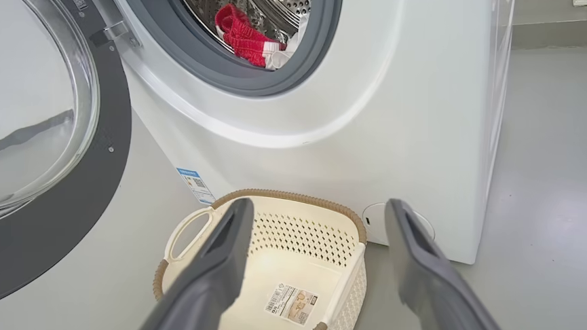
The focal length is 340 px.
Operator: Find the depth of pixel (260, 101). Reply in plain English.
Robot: The image puts pixel (260, 101) at a depth of 48.9 centimeters.
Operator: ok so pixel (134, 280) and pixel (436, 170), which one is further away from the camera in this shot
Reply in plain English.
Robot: Ranking pixel (134, 280) and pixel (436, 170) by depth, the farther comes out as pixel (134, 280).
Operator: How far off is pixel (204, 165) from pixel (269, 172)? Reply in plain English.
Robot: The vector from pixel (269, 172) to pixel (204, 165) has a length of 16.0 centimeters.
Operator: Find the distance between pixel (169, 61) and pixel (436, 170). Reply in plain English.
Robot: The distance of pixel (169, 61) from pixel (436, 170) is about 42.2 centimeters.
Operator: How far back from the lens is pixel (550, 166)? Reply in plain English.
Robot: From the look of it, pixel (550, 166) is 60.2 centimeters from the camera.
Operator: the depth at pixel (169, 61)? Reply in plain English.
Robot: The scene depth at pixel (169, 61) is 53.3 centimeters.
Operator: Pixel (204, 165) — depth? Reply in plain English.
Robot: Measured from the camera, pixel (204, 165) is 65.3 centimeters away.
